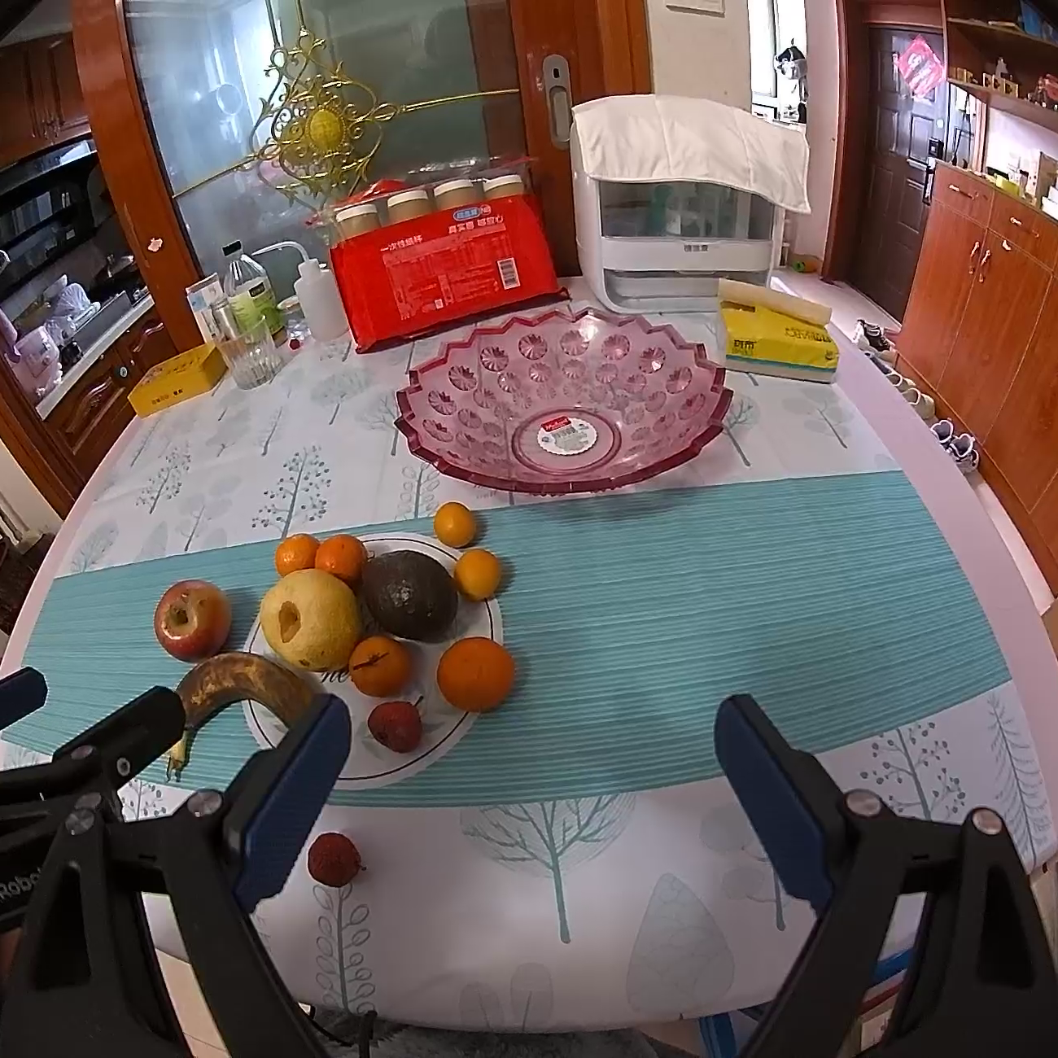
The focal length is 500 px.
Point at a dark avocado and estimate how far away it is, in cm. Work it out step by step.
Pixel: (410, 596)
Opposite edges: (404, 638), (414, 551)
Apparent span = √((414 - 404)² + (638 - 551)²) = 88 px
True span ≈ 5.7 cm
Depth = focal length × true span / apparent span = 500 × 5.7 / 88 = 32.4 cm
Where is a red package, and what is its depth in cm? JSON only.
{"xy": [410, 277], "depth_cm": 54.7}
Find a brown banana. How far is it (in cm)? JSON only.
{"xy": [229, 677], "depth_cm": 29.5}
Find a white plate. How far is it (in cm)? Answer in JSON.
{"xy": [374, 766], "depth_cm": 28.0}
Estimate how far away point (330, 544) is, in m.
0.34
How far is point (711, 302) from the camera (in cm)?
58.5
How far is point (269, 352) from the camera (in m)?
0.60
